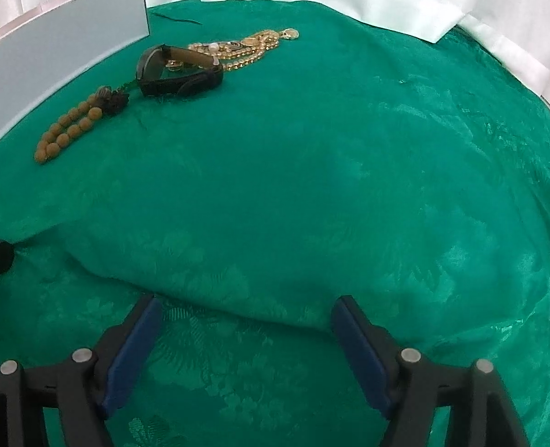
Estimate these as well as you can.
Check: point <173, 365> nearer than 200 millimeters to camera?
A) Yes
B) No
A) Yes
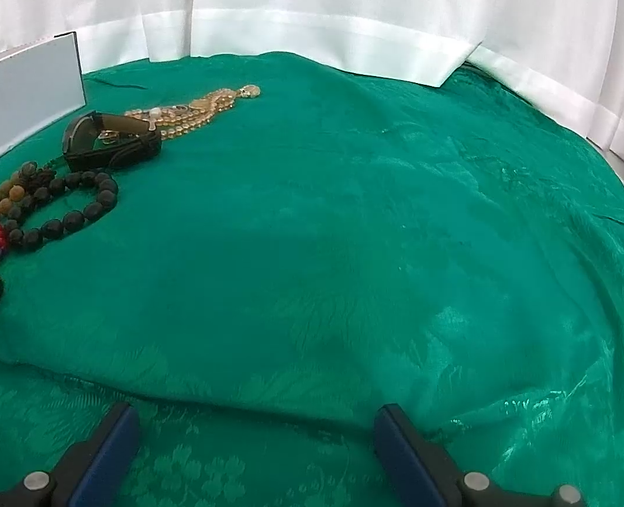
Check: point <195, 54> nearer than 240 millimeters to camera?
A) Yes
B) No
B) No
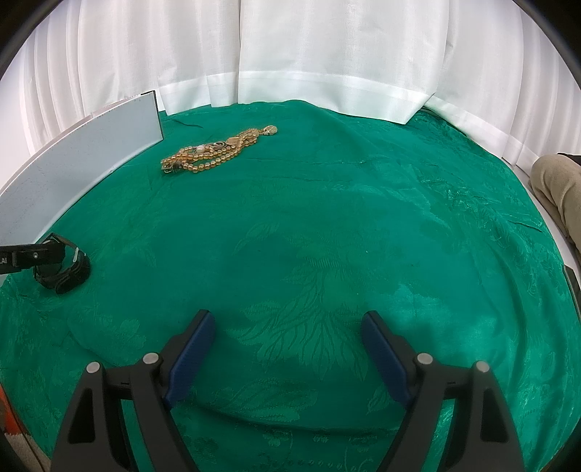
Check: point <304, 361> nearer than 200 millimeters to camera?
A) No
B) Yes
B) Yes
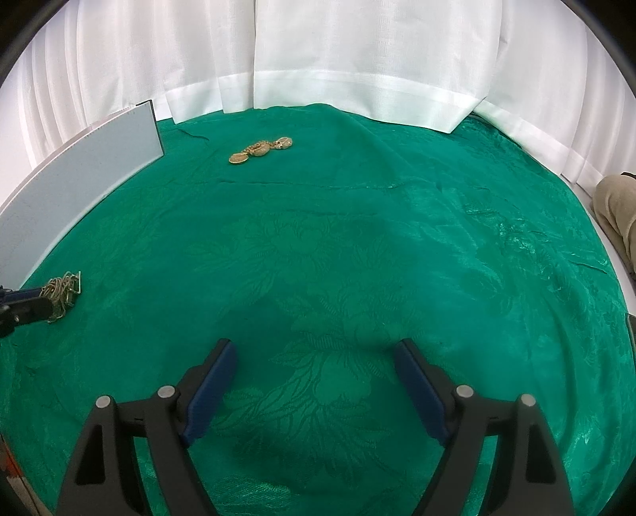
Check: point <258, 363> nearer than 210 millimeters to camera?
A) Yes
B) No
A) Yes
